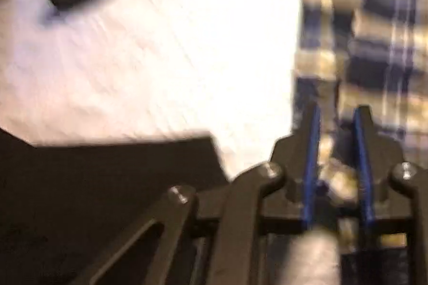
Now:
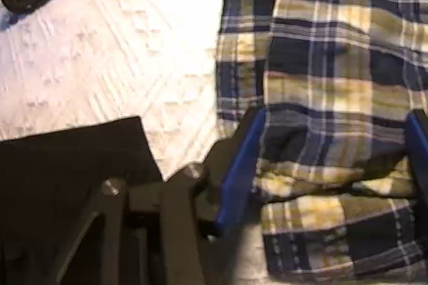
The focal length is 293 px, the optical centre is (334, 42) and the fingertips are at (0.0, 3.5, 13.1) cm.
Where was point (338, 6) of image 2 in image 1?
[414, 31]
